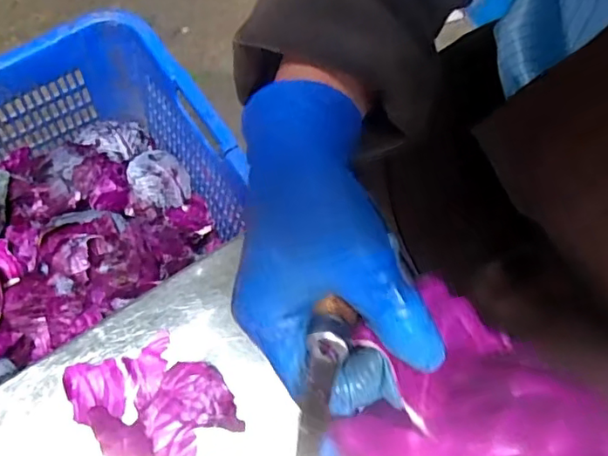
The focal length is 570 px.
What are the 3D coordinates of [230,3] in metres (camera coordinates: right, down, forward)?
(-0.204, -0.611, 1.536)

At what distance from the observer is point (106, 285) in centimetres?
72.1

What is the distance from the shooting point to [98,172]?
791 mm

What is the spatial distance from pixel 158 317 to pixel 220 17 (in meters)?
1.281

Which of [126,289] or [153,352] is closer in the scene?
[153,352]

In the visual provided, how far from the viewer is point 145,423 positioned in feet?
1.243

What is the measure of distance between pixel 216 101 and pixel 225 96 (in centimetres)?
2.4

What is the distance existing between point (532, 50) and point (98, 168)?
67.2 centimetres

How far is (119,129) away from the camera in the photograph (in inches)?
35.18

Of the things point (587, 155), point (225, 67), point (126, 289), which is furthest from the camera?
point (225, 67)

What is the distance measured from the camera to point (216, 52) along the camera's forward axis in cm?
146.6

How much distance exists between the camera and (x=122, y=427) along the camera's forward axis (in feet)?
1.227

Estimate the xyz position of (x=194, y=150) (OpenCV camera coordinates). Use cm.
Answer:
(-15.7, -11.0, 79.6)

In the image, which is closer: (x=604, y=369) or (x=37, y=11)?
(x=604, y=369)

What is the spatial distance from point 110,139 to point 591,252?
0.799m

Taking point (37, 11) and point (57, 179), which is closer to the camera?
point (57, 179)

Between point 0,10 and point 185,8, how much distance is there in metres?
0.515

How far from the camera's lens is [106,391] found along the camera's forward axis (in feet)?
1.255

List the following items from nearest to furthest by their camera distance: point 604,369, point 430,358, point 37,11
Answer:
point 430,358, point 604,369, point 37,11

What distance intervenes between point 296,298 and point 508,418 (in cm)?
9.3

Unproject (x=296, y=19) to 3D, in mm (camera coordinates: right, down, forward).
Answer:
(-5, -97, 267)

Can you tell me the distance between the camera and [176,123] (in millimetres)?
804

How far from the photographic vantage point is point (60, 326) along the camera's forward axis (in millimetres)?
707
